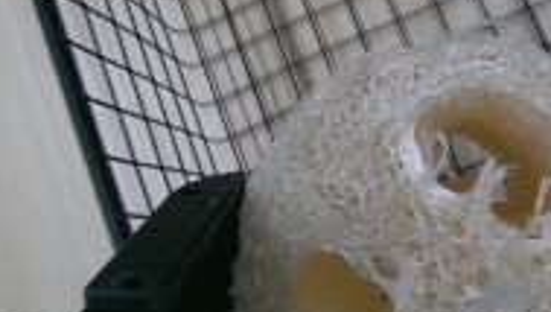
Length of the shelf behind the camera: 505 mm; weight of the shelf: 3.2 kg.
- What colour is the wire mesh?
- Dark, nearly black
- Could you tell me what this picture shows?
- A close-up of a pale, fibrous loofah-like sponge with holes in it, next to a dark gripper part and in front of a dark wire basket.
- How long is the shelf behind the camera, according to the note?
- The shelf behind the camera is 505 mm long.
- The spot at pixel (505,298) is how far from the camera? Report lengths in inches. No need to be exact.
- The spot at pixel (505,298) sits about 3 inches away.
- Estimate the camera's range to the spot at pixel (389,293). Report lengths in inches. No need to be exact.
- 3 inches, roughly.
- Need depth of the loofah sponge near (447,258) from the camera. Report lengths in inches. No need to be exact.
- About 3 inches from the camera.
